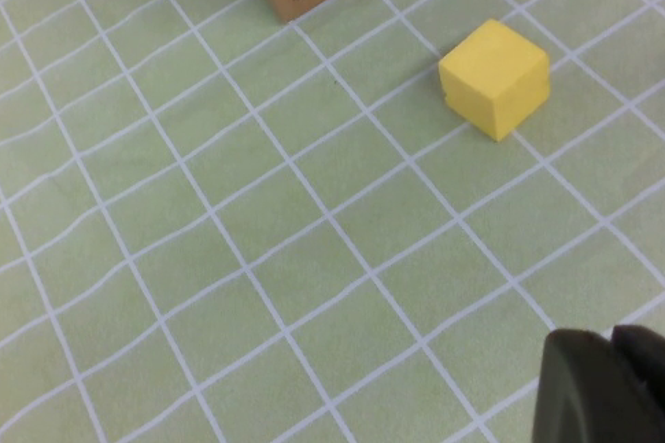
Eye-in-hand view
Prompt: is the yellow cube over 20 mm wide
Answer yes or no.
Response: Yes.

